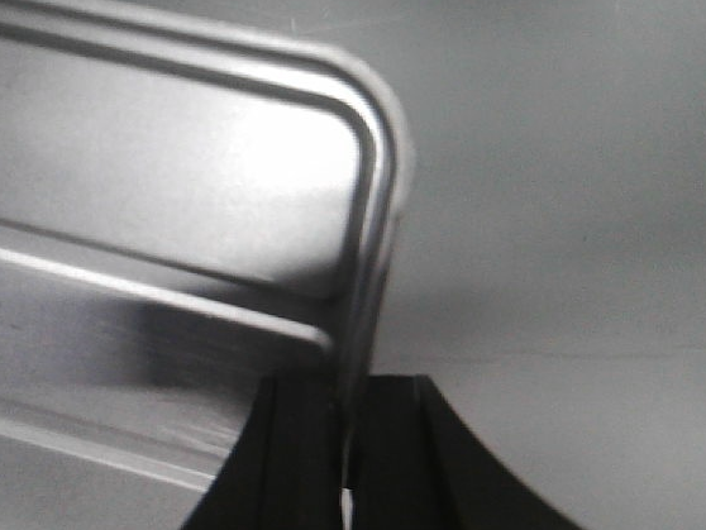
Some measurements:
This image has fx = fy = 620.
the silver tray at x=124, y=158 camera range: 12.0 cm
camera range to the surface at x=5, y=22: 11.3 cm
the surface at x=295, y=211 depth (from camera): 11.9 cm
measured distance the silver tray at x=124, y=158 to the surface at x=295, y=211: 3.5 cm
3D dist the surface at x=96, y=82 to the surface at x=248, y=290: 4.9 cm
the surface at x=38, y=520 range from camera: 14.7 cm
